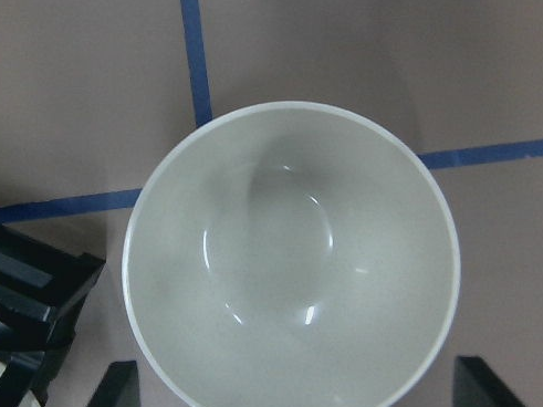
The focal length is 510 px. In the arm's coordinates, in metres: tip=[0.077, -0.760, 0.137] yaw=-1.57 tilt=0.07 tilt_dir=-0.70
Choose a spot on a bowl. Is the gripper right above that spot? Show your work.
Bowl: pixel (290, 258)
Going straight down, the gripper lands at: (265, 271)
Offset right in the image ≈ 0.014 m
Offset up in the image ≈ 0.007 m
Image right, in the arm's axes = (cos(yaw), sin(yaw)) = (cos(-1.57), sin(-1.57)) = (0.001, -1.000)
Image up, in the arm's axes = (-sin(yaw), cos(yaw)) = (1.000, 0.001)
Move = offset right · image right + offset up · image up = 0.014 · (0.001, -1.000) + 0.007 · (1.000, 0.001) = (0.007, -0.014) m
New position = tip + move = (0.077, -0.760) + (0.007, -0.014) = (0.084, -0.774) m
Length of the move = √(0.007² + (-0.014)²) = 0.016 m
Lined up (within 0.02 m)? 0.016 < 0.02, so yes
